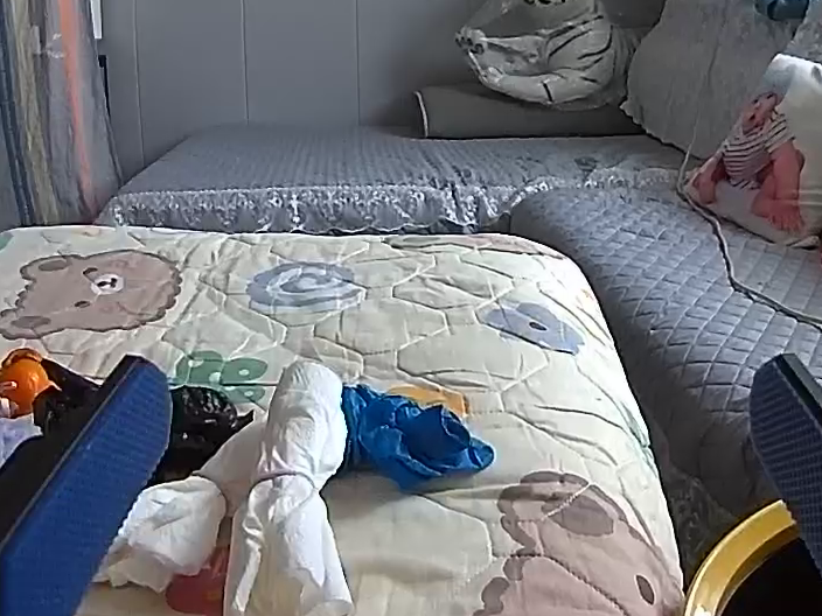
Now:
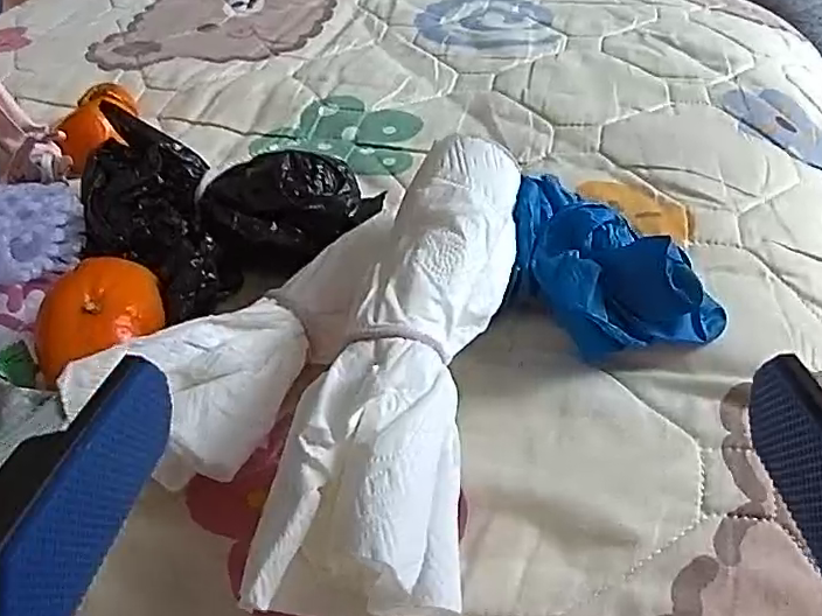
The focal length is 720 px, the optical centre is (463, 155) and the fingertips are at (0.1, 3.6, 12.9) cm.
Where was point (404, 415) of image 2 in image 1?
[299, 507]
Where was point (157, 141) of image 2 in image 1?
[88, 387]
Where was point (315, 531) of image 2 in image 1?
[262, 573]
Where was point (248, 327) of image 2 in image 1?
[187, 490]
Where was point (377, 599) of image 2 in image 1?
[305, 605]
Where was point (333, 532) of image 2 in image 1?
[272, 567]
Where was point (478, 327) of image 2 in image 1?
[331, 471]
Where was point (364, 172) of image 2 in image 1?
[234, 401]
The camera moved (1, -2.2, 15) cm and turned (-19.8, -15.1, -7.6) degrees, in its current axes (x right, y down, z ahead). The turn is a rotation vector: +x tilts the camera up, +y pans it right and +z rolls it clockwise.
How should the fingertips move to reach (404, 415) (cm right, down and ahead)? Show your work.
In image 1: (299, 507)
Lens distortion: too large to triangulate
Depth by eye ≈ 16.3 cm
Right of the camera ≈ -1.4 cm
Down from the camera ≈ 6.2 cm
Offset = (right, down, depth) - fingertips = (-1.4, 6.2, 16.3) - (0.1, 3.6, 12.9) = (-1.5, 2.6, 3.4) cm
Between the fingers? no
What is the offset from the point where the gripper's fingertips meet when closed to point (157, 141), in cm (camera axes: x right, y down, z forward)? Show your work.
In image 1: (88, 387)
Lens distortion: too large to triangulate
Depth by eye ≈ 30.0 cm
Right of the camera ≈ -13.6 cm
Down from the camera ≈ -0.6 cm
Offset = (right, down, depth) - fingertips = (-13.6, -0.6, 30.0) - (0.1, 3.6, 12.9) = (-13.7, -4.2, 17.1) cm
Between the fingers? no
